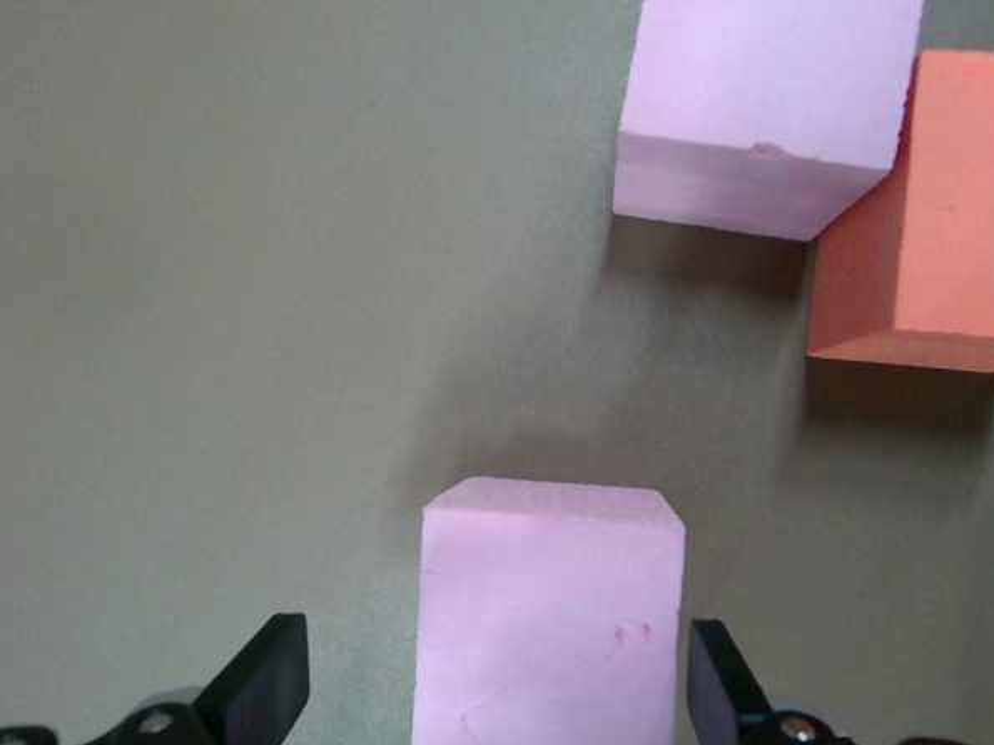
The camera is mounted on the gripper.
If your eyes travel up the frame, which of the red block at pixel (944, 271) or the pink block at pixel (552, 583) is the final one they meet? The red block
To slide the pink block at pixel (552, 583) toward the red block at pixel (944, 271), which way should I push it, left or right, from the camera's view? Right
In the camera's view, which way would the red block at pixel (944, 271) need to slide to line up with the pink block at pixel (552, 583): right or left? Left
